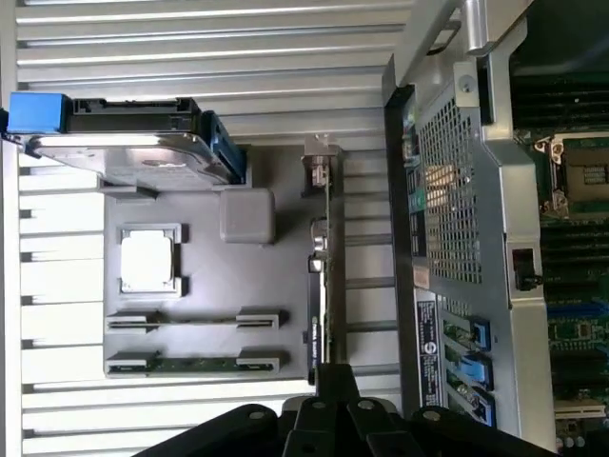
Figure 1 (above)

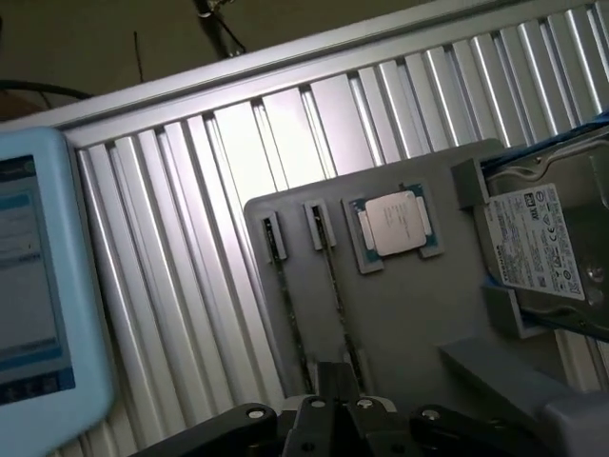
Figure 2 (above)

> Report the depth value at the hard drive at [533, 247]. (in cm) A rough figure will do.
approximately 22 cm
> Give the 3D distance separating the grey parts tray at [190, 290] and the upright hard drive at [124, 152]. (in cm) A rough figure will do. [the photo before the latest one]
approximately 16 cm
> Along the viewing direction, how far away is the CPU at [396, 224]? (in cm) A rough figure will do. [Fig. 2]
approximately 27 cm
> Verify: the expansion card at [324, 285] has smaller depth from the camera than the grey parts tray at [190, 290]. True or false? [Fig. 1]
true
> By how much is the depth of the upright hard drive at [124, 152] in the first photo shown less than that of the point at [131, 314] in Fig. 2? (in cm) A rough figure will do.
8 cm
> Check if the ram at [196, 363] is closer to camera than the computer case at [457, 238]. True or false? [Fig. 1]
false
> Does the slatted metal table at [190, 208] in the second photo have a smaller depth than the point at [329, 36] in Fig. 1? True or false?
true
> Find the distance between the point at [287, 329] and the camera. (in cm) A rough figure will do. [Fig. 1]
approximately 33 cm
